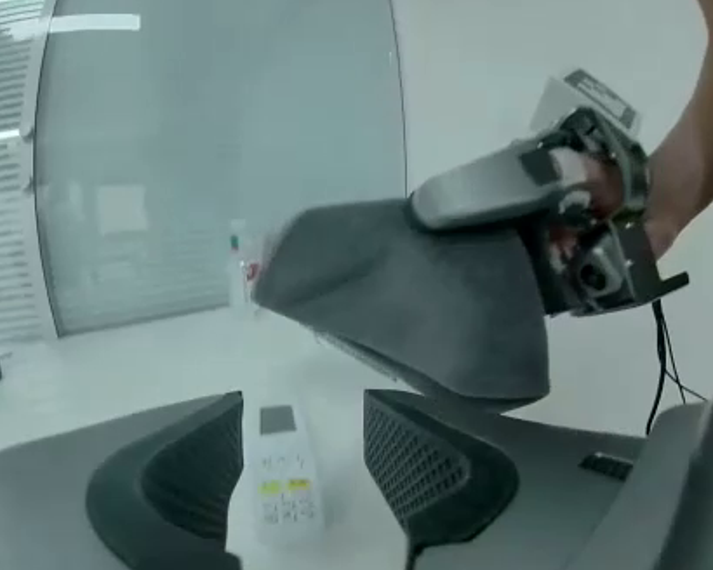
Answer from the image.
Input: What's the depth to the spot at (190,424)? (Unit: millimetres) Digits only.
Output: 56
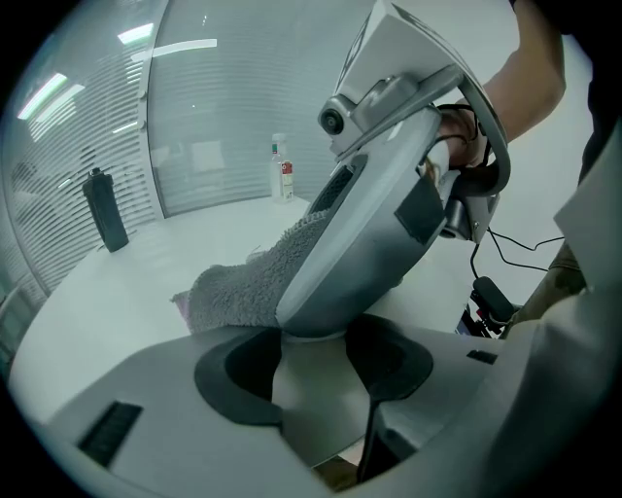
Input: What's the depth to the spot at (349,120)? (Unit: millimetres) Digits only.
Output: 90
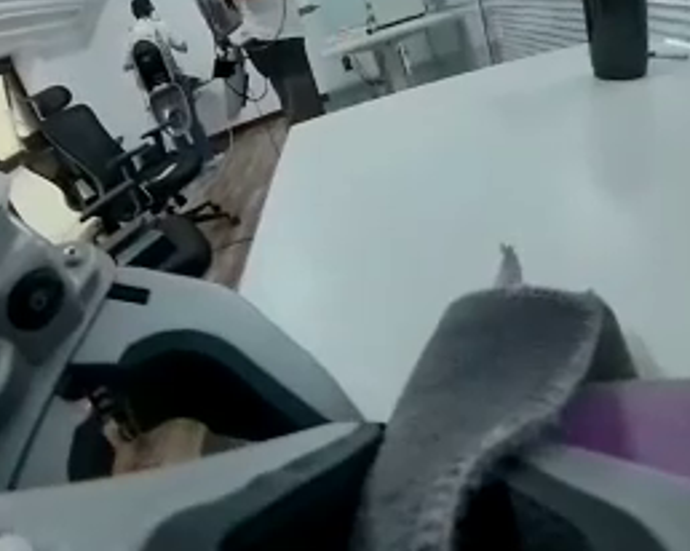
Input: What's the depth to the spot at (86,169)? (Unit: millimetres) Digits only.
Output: 1941
